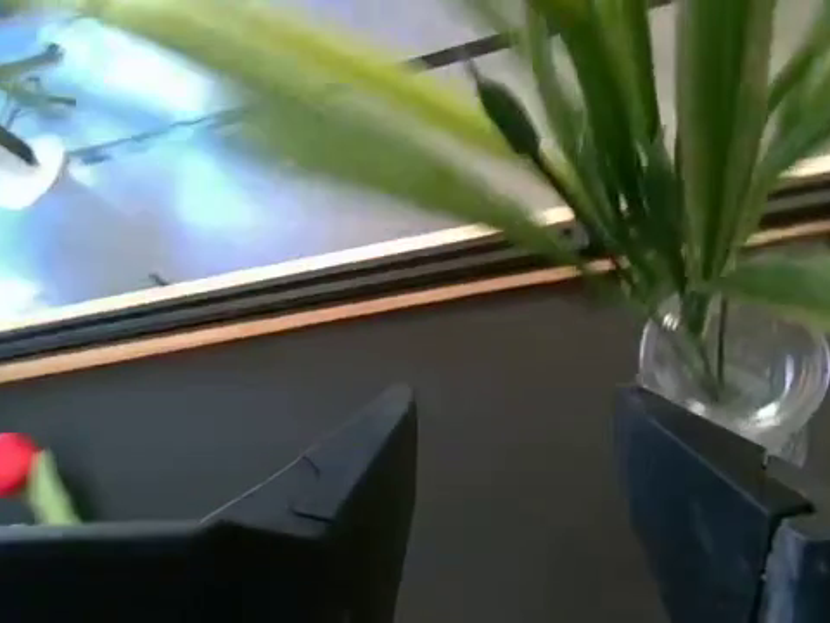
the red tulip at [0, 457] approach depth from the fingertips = 21.2 centimetres
